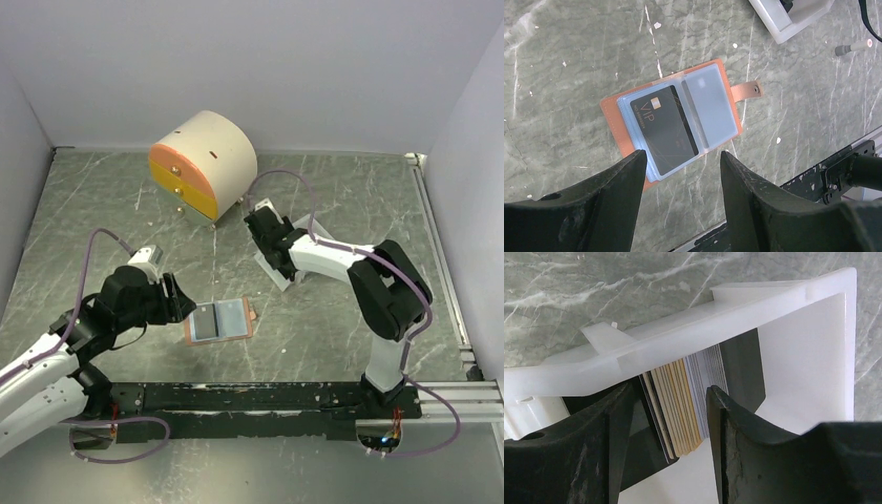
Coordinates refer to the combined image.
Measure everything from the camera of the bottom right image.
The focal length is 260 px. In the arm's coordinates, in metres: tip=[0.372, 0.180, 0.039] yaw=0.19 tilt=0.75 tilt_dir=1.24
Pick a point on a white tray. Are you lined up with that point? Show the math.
White tray: at (804, 354)
Spot straight below the gripper: (667, 382)
Gap right in the image ≈ 0.091 m
Gap up in the image ≈ 0.013 m
Image right, in the arm's axes = (cos(yaw), sin(yaw)) = (cos(0.19), sin(0.19)) = (0.982, 0.189)
Image up, in the arm's axes = (-sin(yaw), cos(yaw)) = (-0.189, 0.982)
Move = gap right · image right + gap up · image up = 0.091 · (0.982, 0.189) + 0.013 · (-0.189, 0.982) = (0.087, 0.030) m
New position = tip + move = (0.372, 0.180) + (0.087, 0.030) = (0.459, 0.210) m
Distance to move = √(0.087² + 0.030²) = 0.092 m
Lined up (within 0.02 m)? 0.092 ≥ 0.02, so no
